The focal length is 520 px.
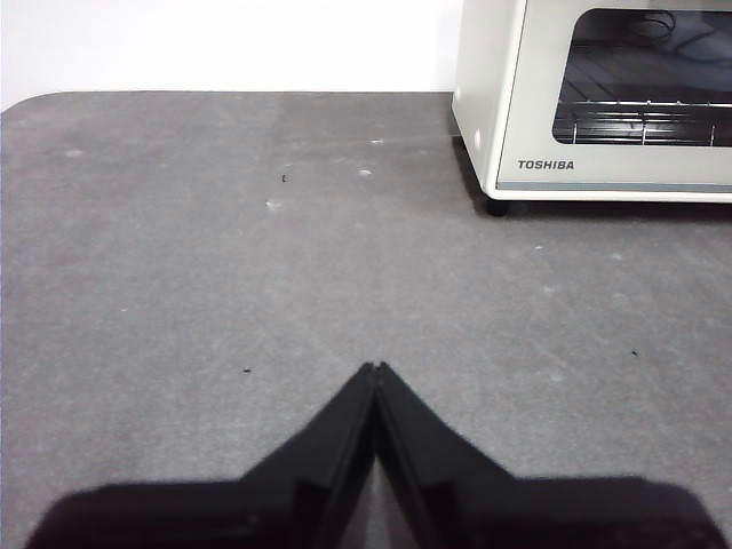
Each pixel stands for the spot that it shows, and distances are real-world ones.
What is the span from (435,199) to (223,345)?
0.230 metres

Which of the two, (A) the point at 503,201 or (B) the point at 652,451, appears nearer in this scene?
(B) the point at 652,451

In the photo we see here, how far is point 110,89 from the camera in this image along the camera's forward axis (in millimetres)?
675

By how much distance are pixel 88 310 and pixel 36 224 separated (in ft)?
0.430

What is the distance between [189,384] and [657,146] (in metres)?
0.347

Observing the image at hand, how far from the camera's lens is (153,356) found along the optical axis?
0.929 feet

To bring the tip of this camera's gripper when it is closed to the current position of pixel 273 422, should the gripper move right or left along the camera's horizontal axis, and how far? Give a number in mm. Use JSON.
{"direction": "left", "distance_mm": 49}

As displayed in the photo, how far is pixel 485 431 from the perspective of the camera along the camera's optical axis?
247mm

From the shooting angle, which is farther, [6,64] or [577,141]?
[6,64]

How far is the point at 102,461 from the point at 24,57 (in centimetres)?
63.2

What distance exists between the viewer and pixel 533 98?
1.159ft

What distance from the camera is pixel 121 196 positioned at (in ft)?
1.432

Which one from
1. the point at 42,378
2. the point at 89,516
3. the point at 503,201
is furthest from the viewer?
the point at 503,201

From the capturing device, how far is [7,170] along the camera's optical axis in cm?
47.3

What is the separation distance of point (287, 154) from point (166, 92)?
26.5 centimetres

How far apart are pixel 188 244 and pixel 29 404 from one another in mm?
154

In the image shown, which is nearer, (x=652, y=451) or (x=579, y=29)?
(x=652, y=451)

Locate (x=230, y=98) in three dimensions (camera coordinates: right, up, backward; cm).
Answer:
(-18.2, 22.3, -65.8)

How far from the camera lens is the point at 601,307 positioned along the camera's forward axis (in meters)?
0.329

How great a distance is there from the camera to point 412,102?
65.8 centimetres

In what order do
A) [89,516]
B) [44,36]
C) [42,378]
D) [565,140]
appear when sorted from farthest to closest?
[44,36]
[565,140]
[42,378]
[89,516]

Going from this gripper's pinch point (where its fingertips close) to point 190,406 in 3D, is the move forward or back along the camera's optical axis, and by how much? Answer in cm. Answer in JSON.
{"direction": "forward", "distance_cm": 13.2}

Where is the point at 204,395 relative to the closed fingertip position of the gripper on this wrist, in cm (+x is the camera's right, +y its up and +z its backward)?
(-8.6, -3.1, -13.8)

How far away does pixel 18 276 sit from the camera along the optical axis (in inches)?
13.39

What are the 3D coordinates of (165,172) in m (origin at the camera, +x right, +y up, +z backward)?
(-0.191, 0.094, -0.477)

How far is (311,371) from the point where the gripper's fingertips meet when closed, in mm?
158

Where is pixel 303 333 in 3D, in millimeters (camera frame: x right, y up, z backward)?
(-41, -34, -301)
